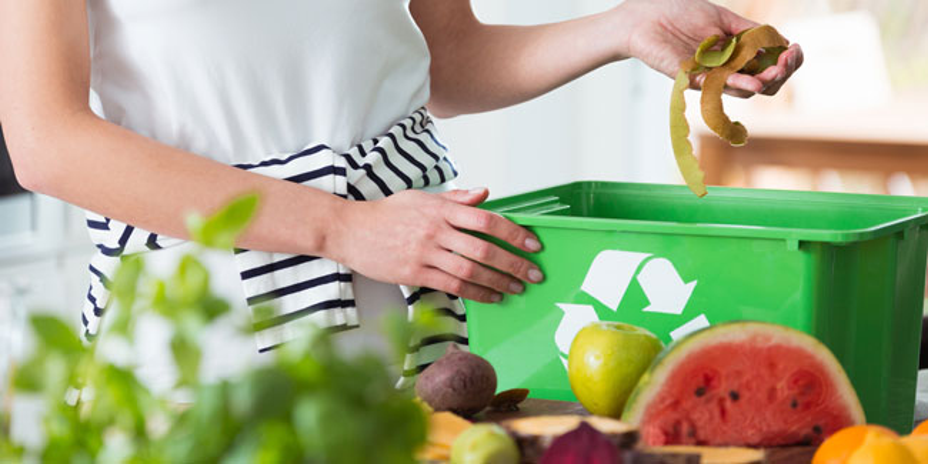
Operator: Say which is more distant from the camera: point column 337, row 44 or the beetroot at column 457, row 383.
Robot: Point column 337, row 44
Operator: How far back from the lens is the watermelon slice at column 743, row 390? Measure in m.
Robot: 1.35 m
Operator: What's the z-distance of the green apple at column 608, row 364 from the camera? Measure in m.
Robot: 1.38 m
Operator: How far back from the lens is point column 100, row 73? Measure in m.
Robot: 1.66 m
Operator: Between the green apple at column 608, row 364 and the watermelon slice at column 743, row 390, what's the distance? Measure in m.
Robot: 0.11 m
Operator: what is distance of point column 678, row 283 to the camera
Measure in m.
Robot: 1.47 m
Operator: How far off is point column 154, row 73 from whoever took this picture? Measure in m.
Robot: 1.65 m
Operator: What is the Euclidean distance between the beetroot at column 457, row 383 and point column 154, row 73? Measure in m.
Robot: 0.49 m
